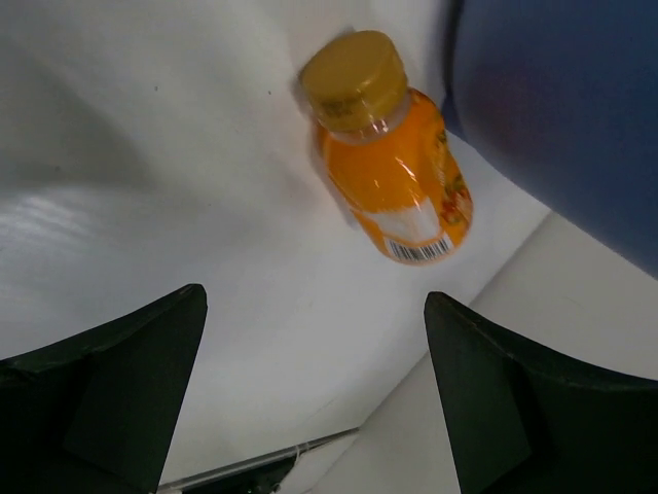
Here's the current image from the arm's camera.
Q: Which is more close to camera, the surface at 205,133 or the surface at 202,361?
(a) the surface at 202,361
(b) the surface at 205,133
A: b
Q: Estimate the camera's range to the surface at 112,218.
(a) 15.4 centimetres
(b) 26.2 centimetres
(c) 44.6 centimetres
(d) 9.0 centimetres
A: a
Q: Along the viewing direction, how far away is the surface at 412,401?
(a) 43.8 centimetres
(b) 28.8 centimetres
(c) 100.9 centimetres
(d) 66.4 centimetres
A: d
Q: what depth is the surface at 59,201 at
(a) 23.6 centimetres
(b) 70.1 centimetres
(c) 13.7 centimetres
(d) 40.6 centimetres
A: c
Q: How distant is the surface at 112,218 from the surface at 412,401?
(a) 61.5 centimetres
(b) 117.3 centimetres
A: a
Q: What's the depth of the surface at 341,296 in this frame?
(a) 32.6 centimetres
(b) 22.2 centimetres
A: a
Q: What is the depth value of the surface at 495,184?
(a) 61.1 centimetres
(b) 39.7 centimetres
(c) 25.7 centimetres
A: b
